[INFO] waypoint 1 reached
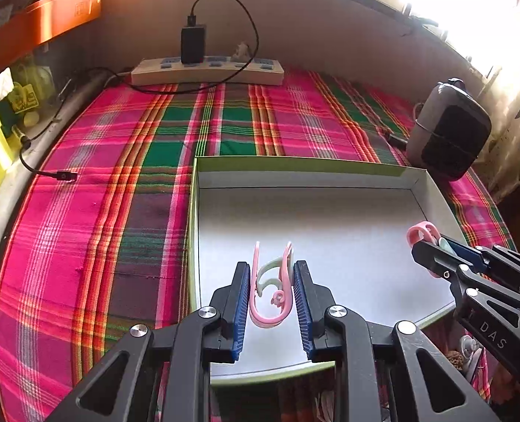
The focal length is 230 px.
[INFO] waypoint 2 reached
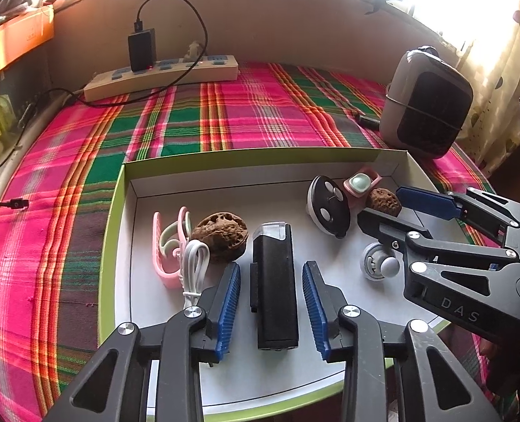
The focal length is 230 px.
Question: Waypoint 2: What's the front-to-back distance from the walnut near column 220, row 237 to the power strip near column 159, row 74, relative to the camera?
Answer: 15cm

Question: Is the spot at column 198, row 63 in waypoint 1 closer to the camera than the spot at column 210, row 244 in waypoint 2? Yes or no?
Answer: No

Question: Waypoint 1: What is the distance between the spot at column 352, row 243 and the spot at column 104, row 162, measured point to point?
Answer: 25cm

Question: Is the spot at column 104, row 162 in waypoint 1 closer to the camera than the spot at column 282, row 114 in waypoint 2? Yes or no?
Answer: Yes

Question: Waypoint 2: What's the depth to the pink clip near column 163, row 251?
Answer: 12cm

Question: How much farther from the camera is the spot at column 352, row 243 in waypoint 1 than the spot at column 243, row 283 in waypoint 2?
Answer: 5cm

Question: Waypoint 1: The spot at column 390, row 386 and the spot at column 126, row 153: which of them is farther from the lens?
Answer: The spot at column 126, row 153

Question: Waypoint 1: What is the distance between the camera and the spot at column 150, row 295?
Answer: 13cm

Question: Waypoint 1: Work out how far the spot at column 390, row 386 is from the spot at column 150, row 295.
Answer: 14cm

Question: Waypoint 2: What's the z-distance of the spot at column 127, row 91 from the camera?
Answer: 27cm

